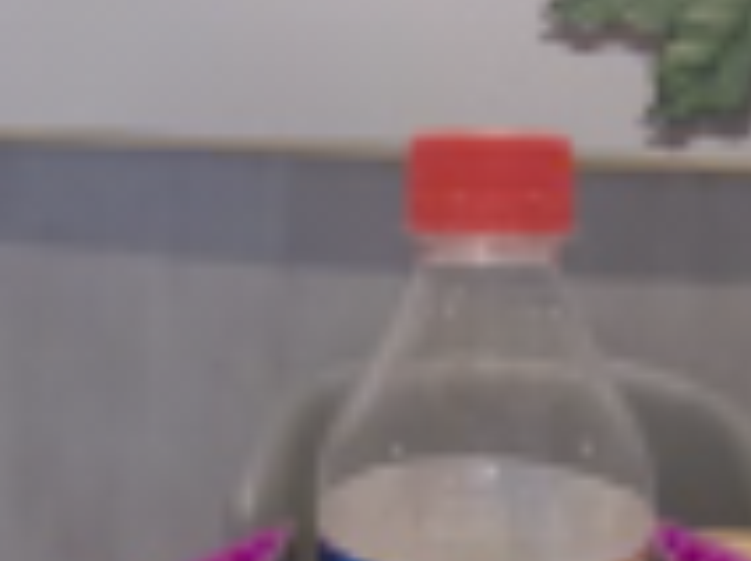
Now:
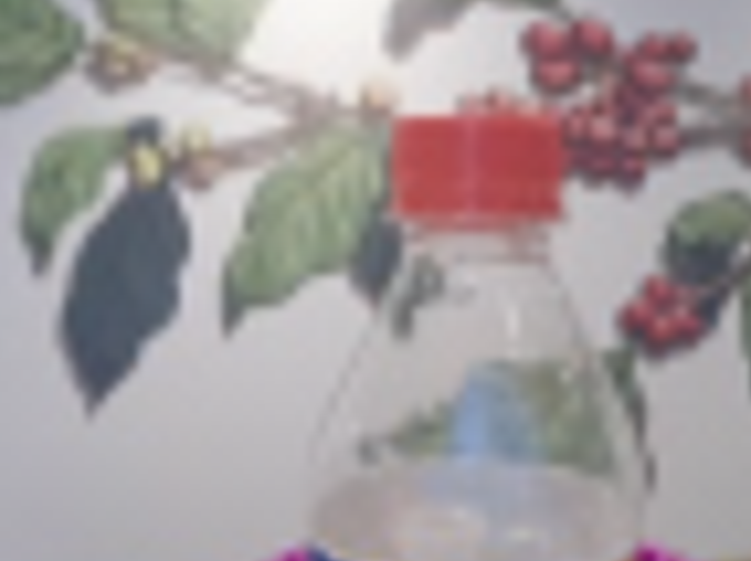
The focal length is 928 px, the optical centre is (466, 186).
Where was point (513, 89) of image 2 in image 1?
out of view
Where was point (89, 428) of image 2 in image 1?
out of view
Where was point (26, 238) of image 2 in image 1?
out of view
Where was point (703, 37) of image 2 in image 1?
out of view
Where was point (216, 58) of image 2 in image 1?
out of view
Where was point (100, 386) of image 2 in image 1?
out of view
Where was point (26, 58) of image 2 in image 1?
out of view
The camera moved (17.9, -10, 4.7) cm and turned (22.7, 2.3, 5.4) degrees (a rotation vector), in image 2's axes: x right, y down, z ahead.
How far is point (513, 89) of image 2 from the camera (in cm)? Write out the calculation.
In image 1: out of view, so can't triangulate
Depth ≈ 146.8 cm
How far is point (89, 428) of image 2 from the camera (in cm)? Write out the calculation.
In image 1: out of view, so can't triangulate
Depth ≈ 120.1 cm
